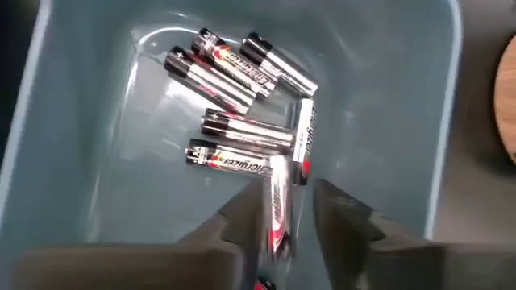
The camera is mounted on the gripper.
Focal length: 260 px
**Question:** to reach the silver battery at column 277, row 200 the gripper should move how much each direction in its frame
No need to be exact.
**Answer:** left 0cm, down 2cm, forward 3cm

